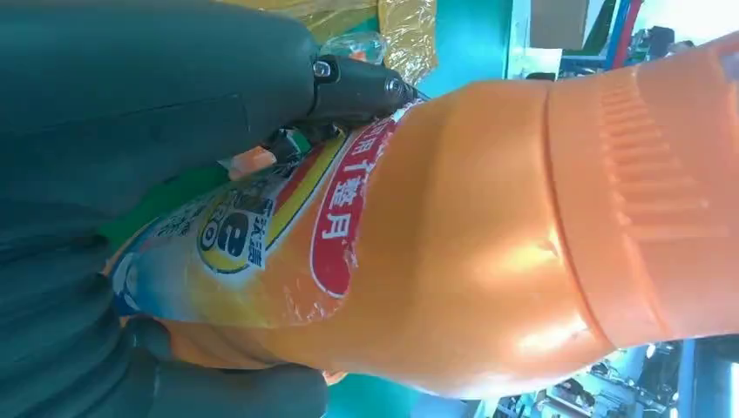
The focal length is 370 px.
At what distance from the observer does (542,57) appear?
976mm

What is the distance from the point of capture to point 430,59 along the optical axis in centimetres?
50.9

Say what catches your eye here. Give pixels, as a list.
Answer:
- bottle (453,245)
